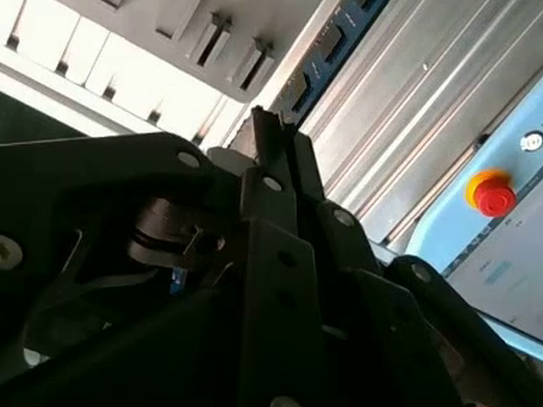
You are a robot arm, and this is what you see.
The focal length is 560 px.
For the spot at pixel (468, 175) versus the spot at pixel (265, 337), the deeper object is the spot at pixel (468, 175).
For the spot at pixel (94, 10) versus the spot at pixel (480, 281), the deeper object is the spot at pixel (480, 281).
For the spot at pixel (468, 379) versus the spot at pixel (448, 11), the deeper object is the spot at pixel (448, 11).
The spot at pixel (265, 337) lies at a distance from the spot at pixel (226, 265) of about 2.5 cm.
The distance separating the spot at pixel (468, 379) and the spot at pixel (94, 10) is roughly 36.0 cm.
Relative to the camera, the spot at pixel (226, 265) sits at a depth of 10.2 cm.
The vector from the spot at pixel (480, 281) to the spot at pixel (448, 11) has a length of 23.7 cm.
